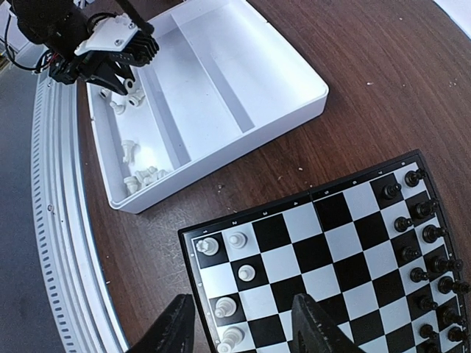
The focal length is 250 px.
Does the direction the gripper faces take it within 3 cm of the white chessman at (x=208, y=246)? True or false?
False
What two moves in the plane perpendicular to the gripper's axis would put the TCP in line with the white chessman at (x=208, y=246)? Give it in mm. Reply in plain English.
The in-plane displacement from the gripper axis to the white chessman at (x=208, y=246) amounts to 32 mm to the left and 74 mm down.
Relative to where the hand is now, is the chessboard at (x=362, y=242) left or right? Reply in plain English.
The lateral correction needed for the chessboard at (x=362, y=242) is to the right.
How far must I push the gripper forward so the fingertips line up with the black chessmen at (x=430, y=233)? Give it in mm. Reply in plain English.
The gripper's remaining advance to be level with the black chessmen at (x=430, y=233) is 94 mm.
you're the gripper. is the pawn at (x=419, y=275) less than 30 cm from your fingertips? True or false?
True
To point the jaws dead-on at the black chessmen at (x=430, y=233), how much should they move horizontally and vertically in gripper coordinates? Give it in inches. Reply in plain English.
The in-plane displacement from the gripper axis to the black chessmen at (x=430, y=233) amounts to 7.6 in to the right and 1.8 in down.
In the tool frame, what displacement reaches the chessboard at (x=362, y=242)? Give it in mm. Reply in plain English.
Measured from the fingertips in the gripper frame, the chessboard at (x=362, y=242) lies 118 mm to the right, 60 mm down and 111 mm forward.
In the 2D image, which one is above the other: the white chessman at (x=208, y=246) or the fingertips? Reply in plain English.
In the 2D image, the white chessman at (x=208, y=246) is above the fingertips.
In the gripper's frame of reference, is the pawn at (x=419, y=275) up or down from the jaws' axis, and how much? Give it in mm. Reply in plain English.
The up/down offset of the pawn at (x=419, y=275) from the tool axis, in the gripper frame, is 81 mm down.
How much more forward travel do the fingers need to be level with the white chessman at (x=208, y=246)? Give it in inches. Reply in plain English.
Along the tool axis, the white chessman at (x=208, y=246) sits beyond the tool tip by 5.0 in.
